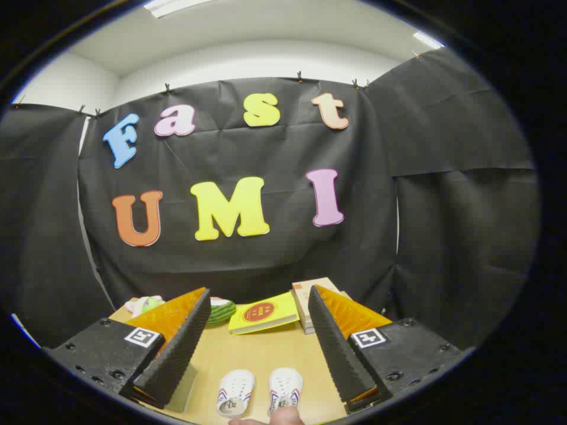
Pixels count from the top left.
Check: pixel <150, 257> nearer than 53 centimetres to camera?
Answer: no
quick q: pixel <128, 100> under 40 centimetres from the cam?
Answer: no
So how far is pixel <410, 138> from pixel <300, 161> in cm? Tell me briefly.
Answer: roughly 62.4 centimetres
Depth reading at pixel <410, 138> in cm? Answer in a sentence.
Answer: It's 77.3 centimetres away.
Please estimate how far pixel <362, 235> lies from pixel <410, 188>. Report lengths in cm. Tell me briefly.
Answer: About 39.6 centimetres apart.
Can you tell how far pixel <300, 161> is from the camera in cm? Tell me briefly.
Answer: 95.0 centimetres.
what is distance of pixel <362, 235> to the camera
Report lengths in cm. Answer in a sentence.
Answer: The depth is 97.9 centimetres.
